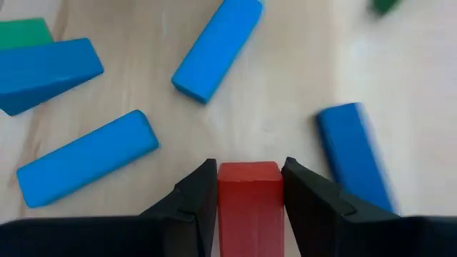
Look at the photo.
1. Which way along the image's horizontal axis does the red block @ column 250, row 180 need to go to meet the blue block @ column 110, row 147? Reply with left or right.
Left.
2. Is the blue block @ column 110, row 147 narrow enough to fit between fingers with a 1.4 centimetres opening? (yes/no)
No.
